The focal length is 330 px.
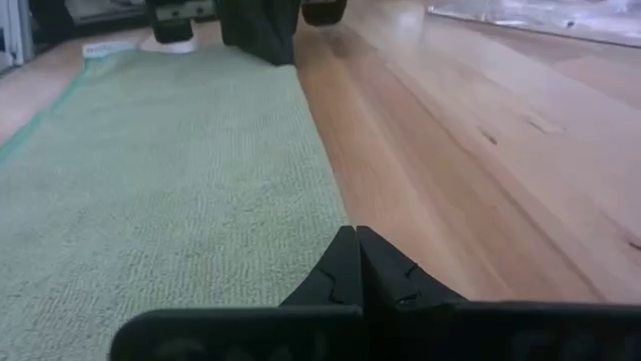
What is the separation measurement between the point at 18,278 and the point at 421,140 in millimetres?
174

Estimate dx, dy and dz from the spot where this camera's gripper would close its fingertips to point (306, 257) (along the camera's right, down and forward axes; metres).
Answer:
(-0.016, 0.007, 0.002)

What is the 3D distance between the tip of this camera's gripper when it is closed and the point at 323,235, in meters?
0.014

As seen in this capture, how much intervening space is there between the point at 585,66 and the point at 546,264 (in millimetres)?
181

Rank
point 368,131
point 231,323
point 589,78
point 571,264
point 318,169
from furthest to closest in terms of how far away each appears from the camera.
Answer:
1. point 589,78
2. point 368,131
3. point 318,169
4. point 571,264
5. point 231,323

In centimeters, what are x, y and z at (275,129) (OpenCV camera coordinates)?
(-2.6, -2.9, 18.3)

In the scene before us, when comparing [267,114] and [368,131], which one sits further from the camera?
[267,114]

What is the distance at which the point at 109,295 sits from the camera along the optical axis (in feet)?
0.342

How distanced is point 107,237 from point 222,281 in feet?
0.183

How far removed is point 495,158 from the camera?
0.148 metres

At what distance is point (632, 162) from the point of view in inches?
5.32

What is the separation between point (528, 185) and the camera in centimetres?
13.2

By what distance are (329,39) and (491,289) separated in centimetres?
28.5

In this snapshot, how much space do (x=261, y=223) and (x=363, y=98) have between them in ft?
0.394

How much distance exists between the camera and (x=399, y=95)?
207 millimetres

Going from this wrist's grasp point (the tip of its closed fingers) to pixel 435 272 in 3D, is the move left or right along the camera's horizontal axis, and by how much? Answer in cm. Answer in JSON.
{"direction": "right", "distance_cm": 2.7}

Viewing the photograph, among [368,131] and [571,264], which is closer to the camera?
[571,264]

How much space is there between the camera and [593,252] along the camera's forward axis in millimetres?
105

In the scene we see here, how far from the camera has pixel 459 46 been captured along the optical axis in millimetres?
267

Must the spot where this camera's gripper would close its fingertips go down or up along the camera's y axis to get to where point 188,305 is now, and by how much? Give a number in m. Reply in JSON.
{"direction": "down", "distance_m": 0.020}

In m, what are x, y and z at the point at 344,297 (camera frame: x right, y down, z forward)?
(0.004, 0.022, 0.061)

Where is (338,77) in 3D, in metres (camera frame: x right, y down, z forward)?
(0.012, -0.077, 0.240)

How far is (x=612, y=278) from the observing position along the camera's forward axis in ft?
0.318

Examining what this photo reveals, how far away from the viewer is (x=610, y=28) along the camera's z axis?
0.254m

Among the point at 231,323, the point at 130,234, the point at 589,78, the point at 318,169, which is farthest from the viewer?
the point at 589,78

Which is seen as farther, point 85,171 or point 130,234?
point 85,171

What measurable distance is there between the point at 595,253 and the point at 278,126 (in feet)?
0.490
